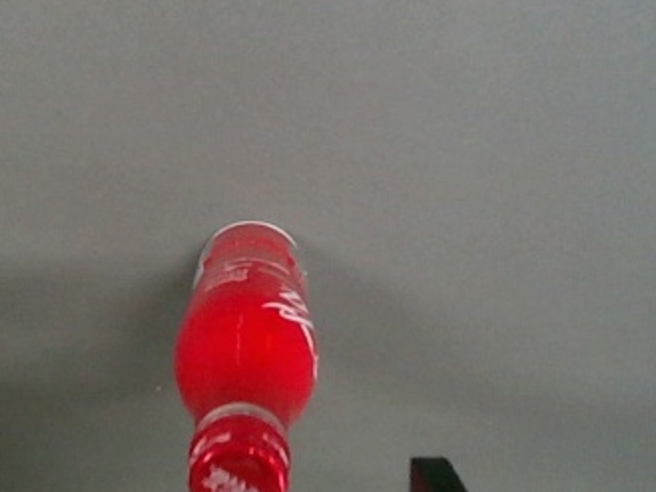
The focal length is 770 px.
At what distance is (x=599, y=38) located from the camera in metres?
0.37

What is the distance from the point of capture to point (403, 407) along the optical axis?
0.41m

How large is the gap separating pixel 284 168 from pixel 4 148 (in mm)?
136

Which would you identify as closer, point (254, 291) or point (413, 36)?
point (254, 291)

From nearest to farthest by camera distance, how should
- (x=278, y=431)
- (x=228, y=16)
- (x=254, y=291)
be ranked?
(x=278, y=431), (x=254, y=291), (x=228, y=16)

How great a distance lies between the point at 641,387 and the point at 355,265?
16.4 cm

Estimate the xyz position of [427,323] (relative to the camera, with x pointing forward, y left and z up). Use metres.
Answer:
(0.402, -0.049, -0.039)

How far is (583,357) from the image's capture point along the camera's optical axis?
417mm

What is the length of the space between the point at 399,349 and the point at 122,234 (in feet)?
0.50

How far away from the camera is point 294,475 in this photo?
0.42 metres

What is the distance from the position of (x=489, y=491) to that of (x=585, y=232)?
148 mm

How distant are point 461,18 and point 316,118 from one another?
8.1 centimetres

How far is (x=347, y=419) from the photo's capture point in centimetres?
41.2

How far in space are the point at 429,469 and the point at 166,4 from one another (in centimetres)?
27.5

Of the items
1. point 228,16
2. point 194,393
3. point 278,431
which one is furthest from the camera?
point 228,16

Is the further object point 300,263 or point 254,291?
point 300,263

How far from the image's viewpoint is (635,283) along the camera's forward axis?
409 mm

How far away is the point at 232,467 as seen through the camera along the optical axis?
0.20 meters

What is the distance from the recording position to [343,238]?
0.39 metres

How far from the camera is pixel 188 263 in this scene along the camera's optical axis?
0.38m

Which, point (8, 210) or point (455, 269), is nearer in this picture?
point (8, 210)

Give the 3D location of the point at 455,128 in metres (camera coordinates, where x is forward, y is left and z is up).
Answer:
(0.377, -0.060, 0.057)

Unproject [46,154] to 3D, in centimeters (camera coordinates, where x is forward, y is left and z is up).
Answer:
(35.7, 13.6, 4.4)
